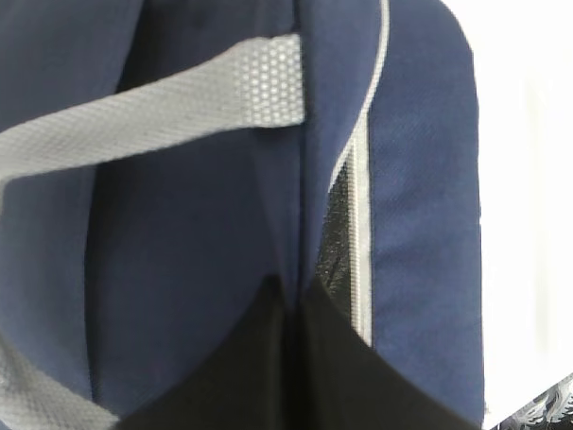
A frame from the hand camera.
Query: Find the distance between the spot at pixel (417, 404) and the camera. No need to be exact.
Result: Estimated at 7 cm.
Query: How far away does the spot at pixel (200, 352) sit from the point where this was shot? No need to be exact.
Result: Around 13 cm.
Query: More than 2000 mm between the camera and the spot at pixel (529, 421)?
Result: no
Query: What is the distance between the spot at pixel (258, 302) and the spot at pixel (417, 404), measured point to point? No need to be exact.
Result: The distance is about 4 cm.
